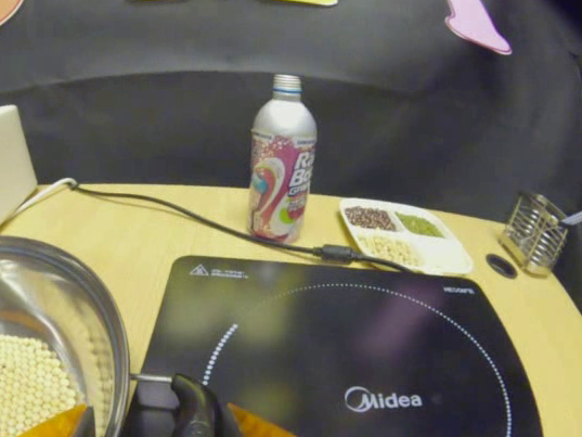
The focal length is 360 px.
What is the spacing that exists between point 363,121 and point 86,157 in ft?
1.704

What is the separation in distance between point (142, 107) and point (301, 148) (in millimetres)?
359

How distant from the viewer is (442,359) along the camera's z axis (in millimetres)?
203

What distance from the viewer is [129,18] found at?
472 millimetres

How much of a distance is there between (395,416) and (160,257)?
273 millimetres

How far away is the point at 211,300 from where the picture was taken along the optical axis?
21.6 centimetres

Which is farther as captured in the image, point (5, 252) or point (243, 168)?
point (243, 168)

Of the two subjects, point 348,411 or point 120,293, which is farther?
point 120,293

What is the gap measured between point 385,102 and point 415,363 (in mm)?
538

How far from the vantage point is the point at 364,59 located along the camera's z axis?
565 millimetres

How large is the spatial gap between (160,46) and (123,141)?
0.217m

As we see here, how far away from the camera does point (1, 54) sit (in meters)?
0.412

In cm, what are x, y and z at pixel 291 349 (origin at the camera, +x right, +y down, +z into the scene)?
(0.4, 8.4, 19.0)

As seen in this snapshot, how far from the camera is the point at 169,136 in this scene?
58.1cm

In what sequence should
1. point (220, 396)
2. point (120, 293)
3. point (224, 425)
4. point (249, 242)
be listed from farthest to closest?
1. point (249, 242)
2. point (120, 293)
3. point (220, 396)
4. point (224, 425)

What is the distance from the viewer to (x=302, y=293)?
0.787 feet

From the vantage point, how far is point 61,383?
0.163 metres

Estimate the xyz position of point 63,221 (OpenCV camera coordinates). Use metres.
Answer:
(-0.281, -0.004, 0.370)

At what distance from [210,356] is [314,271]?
118mm

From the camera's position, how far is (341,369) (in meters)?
0.183

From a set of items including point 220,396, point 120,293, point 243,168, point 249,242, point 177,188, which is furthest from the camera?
point 243,168

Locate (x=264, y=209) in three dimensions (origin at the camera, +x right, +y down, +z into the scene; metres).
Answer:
(-0.027, -0.010, 0.372)

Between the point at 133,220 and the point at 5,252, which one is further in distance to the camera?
the point at 133,220
